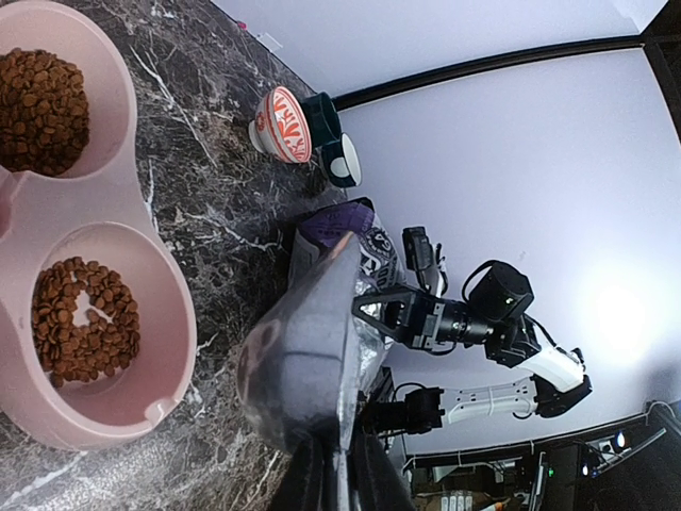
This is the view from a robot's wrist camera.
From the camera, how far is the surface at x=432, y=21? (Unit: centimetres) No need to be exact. It's 64 cm away.
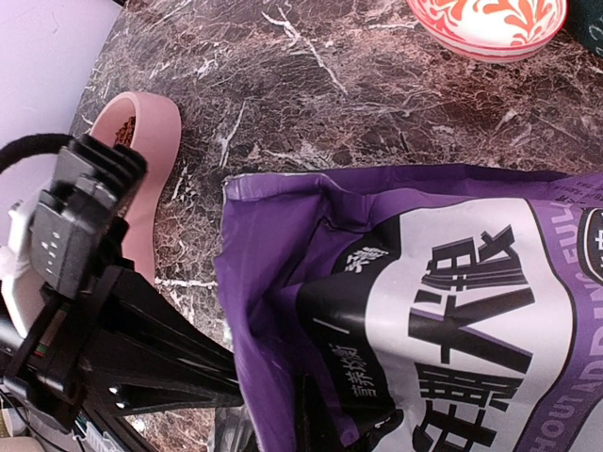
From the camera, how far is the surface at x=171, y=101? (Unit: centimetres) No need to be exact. It's 35 cm away.
